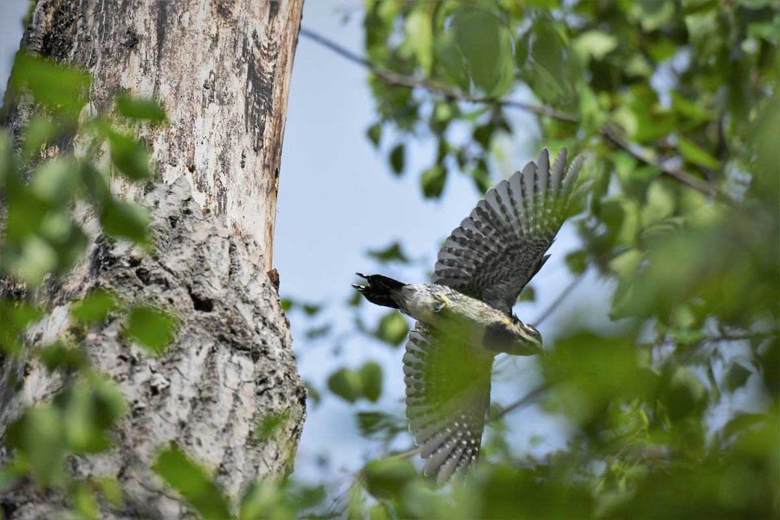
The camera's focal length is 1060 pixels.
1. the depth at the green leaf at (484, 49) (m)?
0.786
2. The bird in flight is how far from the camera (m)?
1.099
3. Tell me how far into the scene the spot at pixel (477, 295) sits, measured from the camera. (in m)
1.137
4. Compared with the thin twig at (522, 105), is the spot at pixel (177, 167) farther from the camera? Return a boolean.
False
